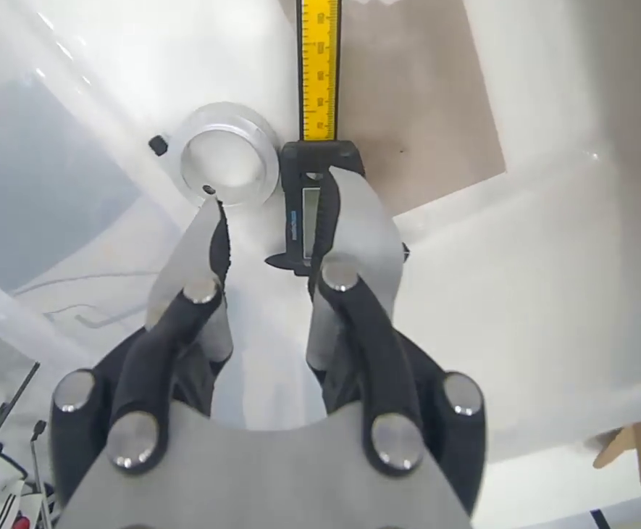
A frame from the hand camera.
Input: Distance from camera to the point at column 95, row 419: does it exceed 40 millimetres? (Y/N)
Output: Y
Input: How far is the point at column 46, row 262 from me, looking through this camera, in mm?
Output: 186 millimetres
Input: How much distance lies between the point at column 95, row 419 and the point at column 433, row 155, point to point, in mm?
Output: 153 millimetres
